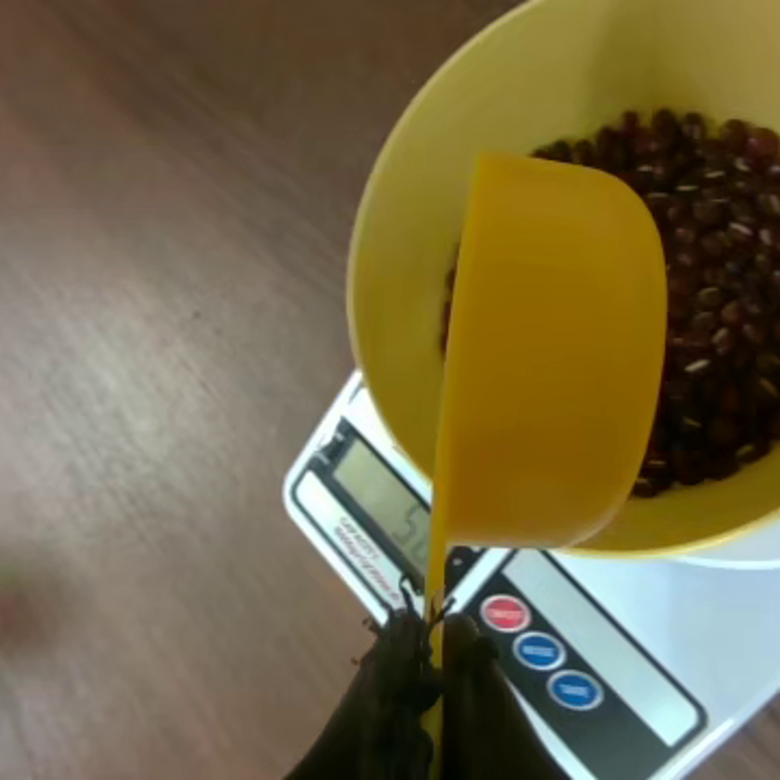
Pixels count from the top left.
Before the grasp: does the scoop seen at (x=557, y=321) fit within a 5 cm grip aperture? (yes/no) yes
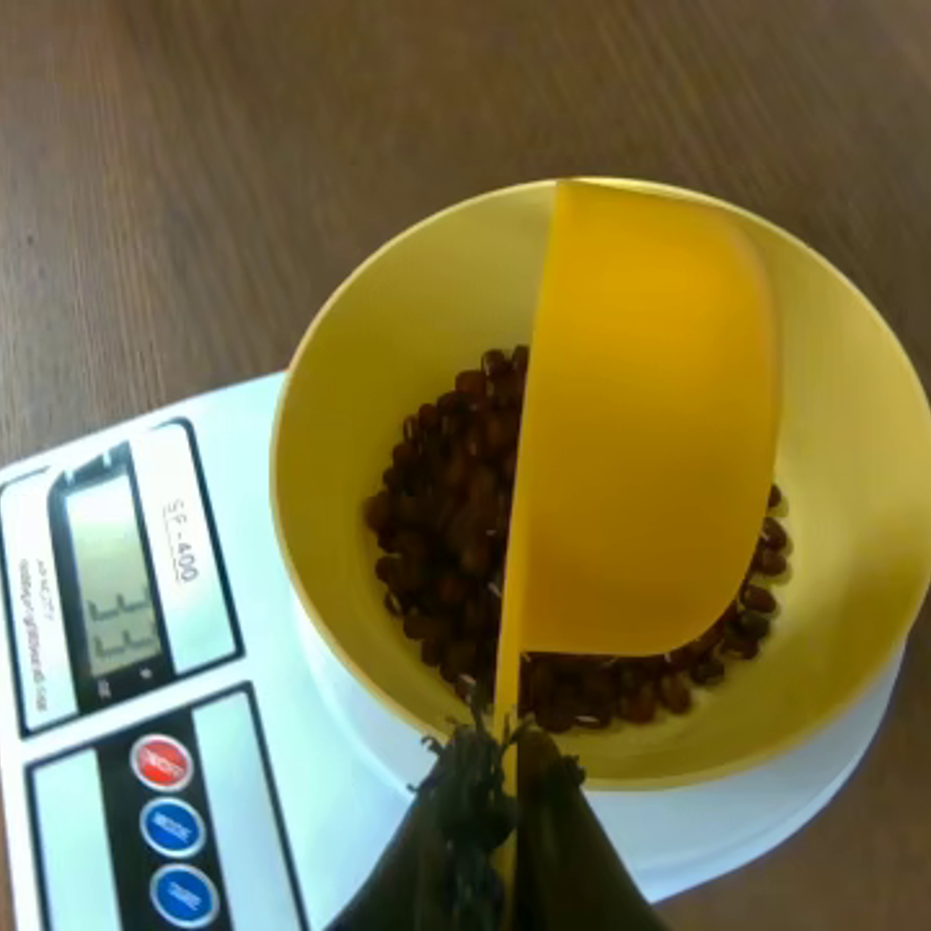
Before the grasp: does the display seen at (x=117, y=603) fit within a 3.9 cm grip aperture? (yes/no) yes
